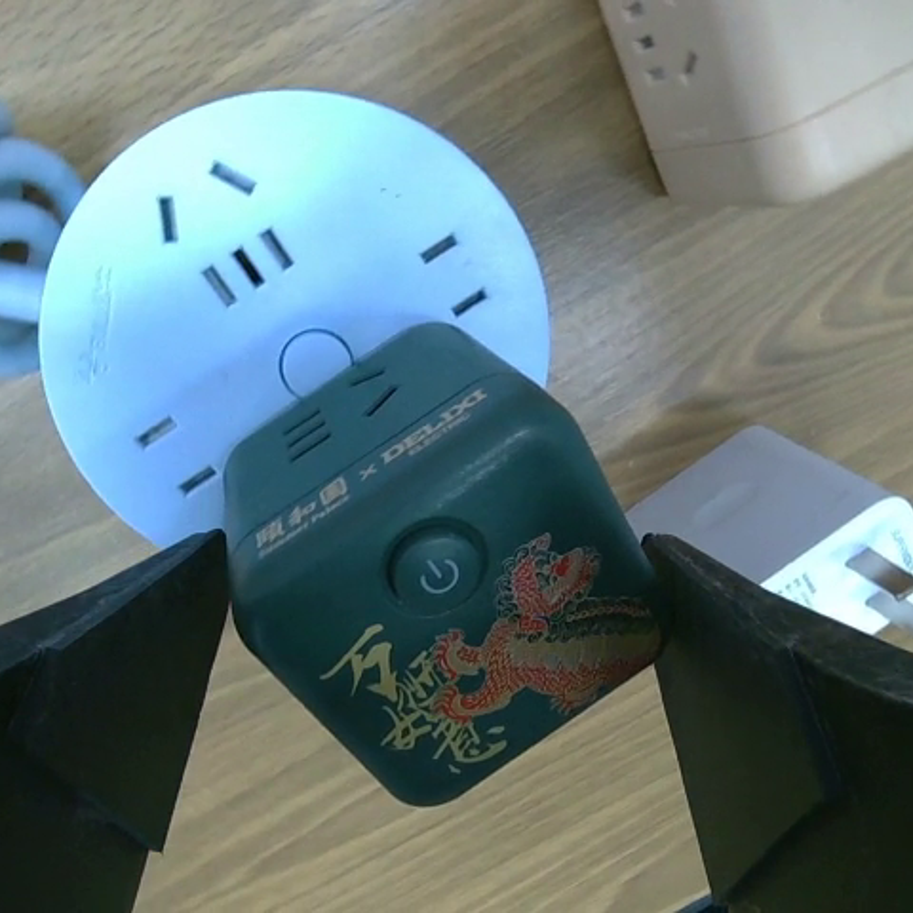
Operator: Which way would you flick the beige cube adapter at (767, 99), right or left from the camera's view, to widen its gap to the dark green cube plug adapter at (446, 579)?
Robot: Right
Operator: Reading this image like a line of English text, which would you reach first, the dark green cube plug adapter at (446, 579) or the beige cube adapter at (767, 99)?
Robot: The dark green cube plug adapter
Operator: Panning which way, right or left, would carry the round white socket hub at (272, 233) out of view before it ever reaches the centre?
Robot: Right
